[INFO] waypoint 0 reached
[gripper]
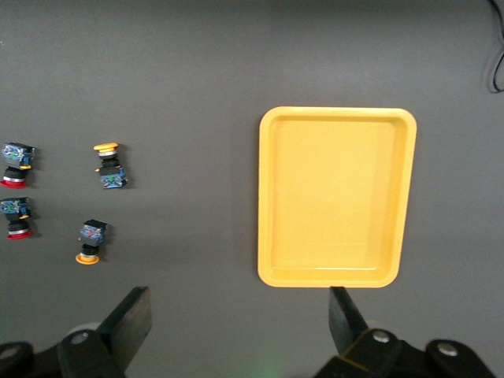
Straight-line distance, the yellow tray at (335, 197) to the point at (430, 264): twenty-four centimetres.
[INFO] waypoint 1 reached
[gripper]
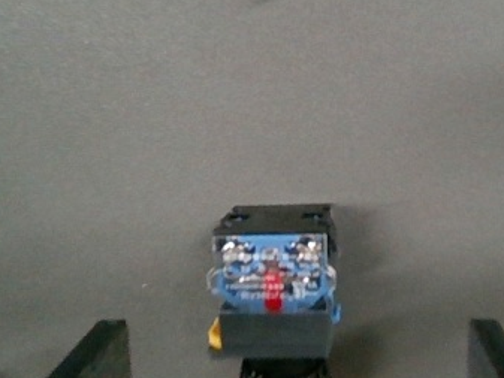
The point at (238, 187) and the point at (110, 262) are five centimetres apart.
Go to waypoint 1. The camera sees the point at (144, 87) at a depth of nineteen centimetres.
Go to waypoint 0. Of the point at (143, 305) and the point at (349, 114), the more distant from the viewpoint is the point at (349, 114).
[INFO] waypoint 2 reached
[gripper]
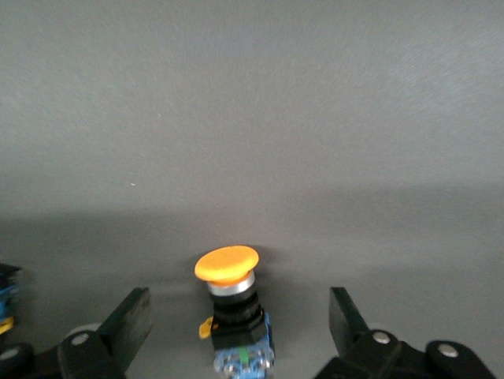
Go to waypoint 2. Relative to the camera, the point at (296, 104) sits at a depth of nineteen centimetres.
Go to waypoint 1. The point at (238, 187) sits nineteen centimetres from the camera.
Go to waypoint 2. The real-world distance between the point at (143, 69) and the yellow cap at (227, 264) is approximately thirteen centimetres.
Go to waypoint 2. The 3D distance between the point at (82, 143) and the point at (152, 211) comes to six centimetres.
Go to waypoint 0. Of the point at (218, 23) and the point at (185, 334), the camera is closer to the point at (218, 23).
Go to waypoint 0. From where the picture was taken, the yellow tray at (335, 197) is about fifty-seven centimetres away.
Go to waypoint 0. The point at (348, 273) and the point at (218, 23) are fifty-one centimetres apart.
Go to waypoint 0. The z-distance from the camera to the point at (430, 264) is sixty centimetres.
